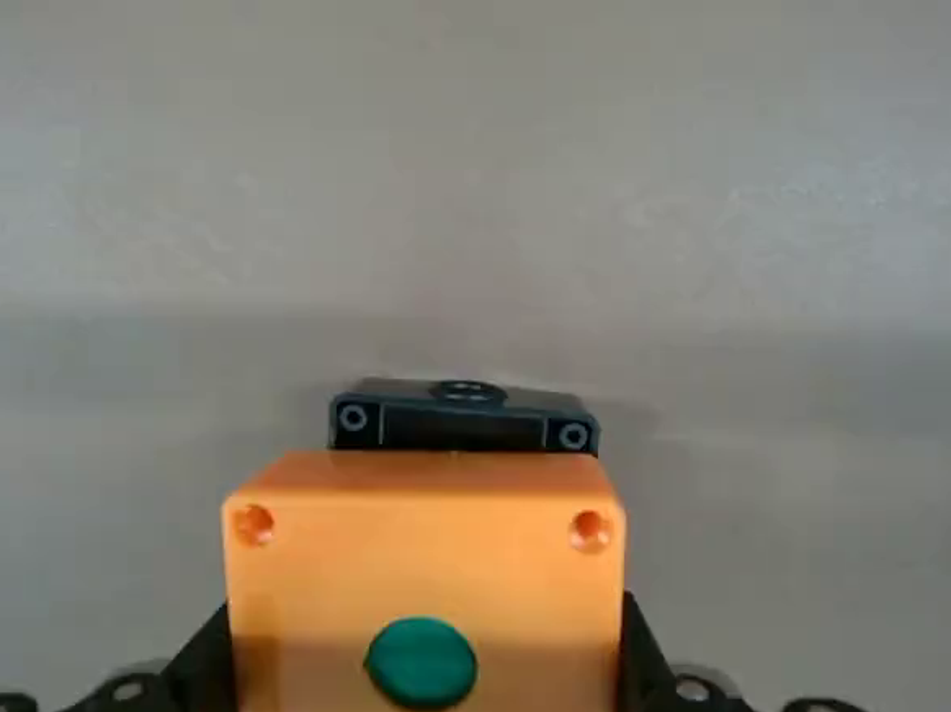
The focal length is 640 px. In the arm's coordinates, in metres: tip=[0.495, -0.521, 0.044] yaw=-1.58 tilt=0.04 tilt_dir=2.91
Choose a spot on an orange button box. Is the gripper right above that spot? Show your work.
Orange button box: at (422, 619)
Spot straight below the gripper: (436, 606)
Error right in the image ≈ 0.000 m
Error up in the image ≈ 0.014 m (measured parallel to the ground, though from here the point appears below the landing spot)
Image right, in the arm's axes = (cos(yaw), sin(yaw)) = (cos(-1.58), sin(-1.58)) = (-0.009, -1.000)
Image up, in the arm's axes = (-sin(yaw), cos(yaw)) = (1.000, -0.009)
Move = error right × image right + error up × image up = 0.000 × (-0.009, -1.000) + 0.014 × (1.000, -0.009) = (0.014, 0.000) m
New position = tip + move = (0.495, -0.521) + (0.014, 0.000) = (0.509, -0.521) m
Distance to move = √(0.014² + 0.000²) = 0.014 m
Lined up (within 0.02 m)? 0.014 < 0.02, so yes
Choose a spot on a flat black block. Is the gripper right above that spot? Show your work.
Flat black block: at (463, 418)
Spot straight below the gripper: (436, 606)
Error right in the image ≈ 0.007 m
Error up in the image ≈ 0.045 m
Image right, in the arm's axes = (cos(yaw), sin(yaw)) = (cos(-1.58), sin(-1.58)) = (-0.009, -1.000)
Image up, in the arm's axes = (-sin(yaw), cos(yaw)) = (1.000, -0.009)
Move = error right × image right + error up × image up = 0.007 × (-0.009, -1.000) + 0.045 × (1.000, -0.009) = (0.045, -0.007) m
New position = tip + move = (0.495, -0.521) + (0.045, -0.007) = (0.540, -0.528) m
Distance to move = √(0.045² + (-0.007)²) = 0.046 m
Lined up (within 0.02 m)? 0.046 ≥ 0.02, so no
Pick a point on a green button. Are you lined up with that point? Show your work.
Green button: at (422, 660)
Spot straight below the gripper: (436, 606)
Error right in the image ≈ -0.001 m
Error up in the image ≈ 0.005 m (measured parallel to the ground, though from here the point appears below the landing spot)
Image right, in the arm's axes = (cos(yaw), sin(yaw)) = (cos(-1.58), sin(-1.58)) = (-0.009, -1.000)
Image up, in the arm's axes = (-sin(yaw), cos(yaw)) = (1.000, -0.009)
Move = error right × image right + error up × image up = -0.001 × (-0.009, -1.000) + 0.005 × (1.000, -0.009) = (0.005, 0.001) m
New position = tip + move = (0.495, -0.521) + (0.005, 0.001) = (0.500, -0.520) m
Distance to move = √(0.005² + 0.001²) = 0.005 m
Lined up (within 0.02 m)? 0.005 < 0.02, so yes
